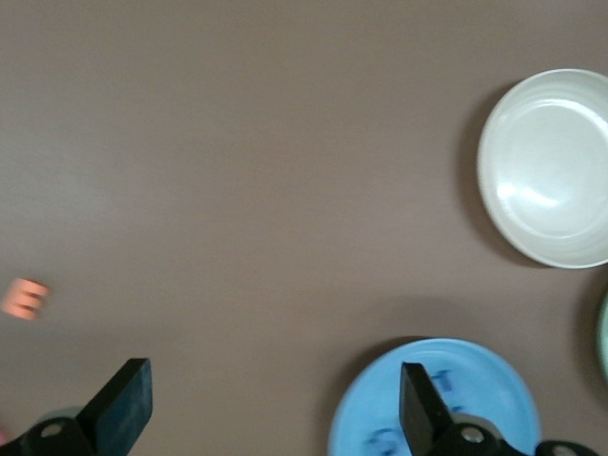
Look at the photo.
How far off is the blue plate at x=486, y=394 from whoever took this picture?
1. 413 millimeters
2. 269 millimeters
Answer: 1
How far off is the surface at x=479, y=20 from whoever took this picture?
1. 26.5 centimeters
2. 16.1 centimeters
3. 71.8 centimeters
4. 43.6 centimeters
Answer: 4
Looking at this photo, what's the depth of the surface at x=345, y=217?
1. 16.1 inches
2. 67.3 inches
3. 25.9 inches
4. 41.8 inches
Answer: 1
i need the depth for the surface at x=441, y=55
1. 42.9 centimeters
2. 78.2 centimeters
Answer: 1
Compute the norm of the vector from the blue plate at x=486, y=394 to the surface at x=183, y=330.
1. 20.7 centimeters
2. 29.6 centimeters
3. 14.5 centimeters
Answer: 2
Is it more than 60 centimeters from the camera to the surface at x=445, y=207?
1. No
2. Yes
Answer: 1
